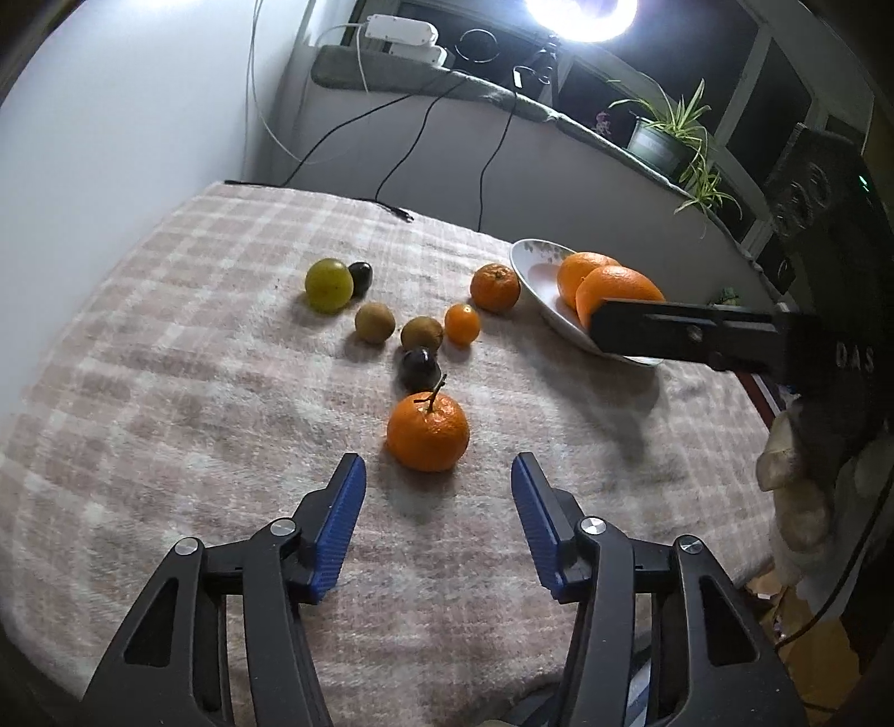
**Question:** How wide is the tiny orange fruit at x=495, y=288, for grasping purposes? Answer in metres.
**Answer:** 0.038 m.

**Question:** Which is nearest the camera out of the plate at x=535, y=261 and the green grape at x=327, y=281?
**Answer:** The green grape.

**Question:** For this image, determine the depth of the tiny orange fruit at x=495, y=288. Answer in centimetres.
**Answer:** 25.6 cm.

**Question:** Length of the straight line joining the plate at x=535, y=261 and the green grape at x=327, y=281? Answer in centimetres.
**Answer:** 21.7 cm.

